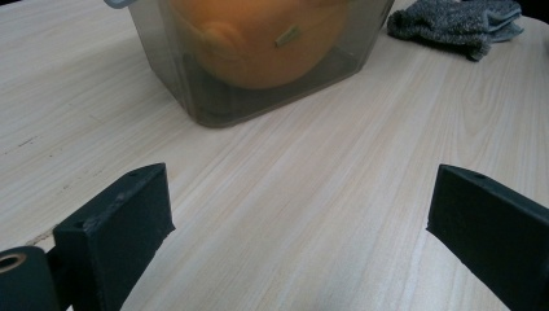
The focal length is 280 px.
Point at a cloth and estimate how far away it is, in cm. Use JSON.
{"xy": [452, 22], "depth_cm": 32.7}
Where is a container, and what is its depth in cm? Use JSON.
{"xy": [194, 83], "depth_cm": 19.2}
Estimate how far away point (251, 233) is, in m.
0.170
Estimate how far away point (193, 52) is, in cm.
17.3
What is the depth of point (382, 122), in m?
0.246
